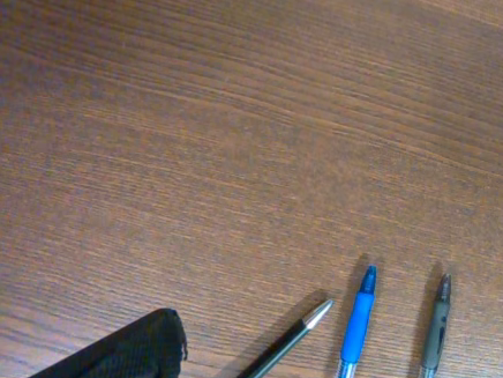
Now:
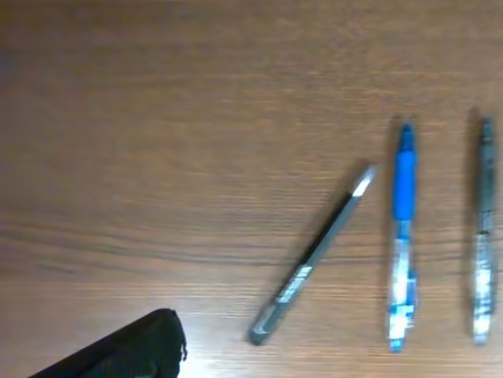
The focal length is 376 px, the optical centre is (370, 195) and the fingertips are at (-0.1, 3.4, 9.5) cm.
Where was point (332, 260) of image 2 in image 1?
out of view
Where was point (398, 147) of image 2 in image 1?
[360, 286]
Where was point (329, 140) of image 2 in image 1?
[294, 265]
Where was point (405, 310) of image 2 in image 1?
out of view
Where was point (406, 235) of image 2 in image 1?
out of view
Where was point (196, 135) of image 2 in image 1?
[157, 228]
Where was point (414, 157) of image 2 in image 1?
[373, 299]
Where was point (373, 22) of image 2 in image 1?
[360, 166]
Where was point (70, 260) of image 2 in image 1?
out of view
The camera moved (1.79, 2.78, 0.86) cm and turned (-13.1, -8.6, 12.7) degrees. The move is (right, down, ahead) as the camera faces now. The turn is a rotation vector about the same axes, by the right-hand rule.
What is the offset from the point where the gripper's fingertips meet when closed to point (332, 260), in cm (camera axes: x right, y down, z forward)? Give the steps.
Same point in image 1: out of view, so can't triangulate
Estimated depth ≈ 23.8 cm
Right of the camera = (x - centre x) × depth / focal length = (332 - 370) × 23.8 / 376 = -2.4 cm
Down from the camera = (y - centre y) × depth / focal length = (260 - 195) × 23.8 / 376 = 4.1 cm
Offset = (right, down, depth) - fingertips = (-2.4, 4.1, 23.8) - (-0.1, 3.4, 9.5) = (-2.3, 0.7, 14.3) cm
Between the fingers? no
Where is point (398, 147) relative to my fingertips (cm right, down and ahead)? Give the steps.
Same point in image 1: (360, 286)
Lens distortion: small
With the camera's turn undone = (360, 286) rotated by (13.1, 8.6, -12.7) degrees = (427, 193)
Disparity in y = 193 - 147 = 46 px
Pixels from centre = 193 - 195 = -2 px
Depth = (focal length × move down - pixels from centre × move ahead) / disparity = (376 × 2.78 - (-2) × 0.86) / 46 = (1045.28 - (-1.72)) / 46 = 1047 / 46 = 22.8 cm
Right of the camera = (x - centre x) × depth / focal length = (398 - 370) × 22.8 / 376 = 1.7 cm
Down from the camera = (y - centre y) × depth / focal length = (147 - 195) × 22.8 / 376 = -2.9 cm
Offset = (right, down, depth) - fingertips = (1.7, -2.9, 22.8) - (-0.1, 3.4, 9.5) = (1.8, -6.3, 13.3) cm
Between the fingers? no
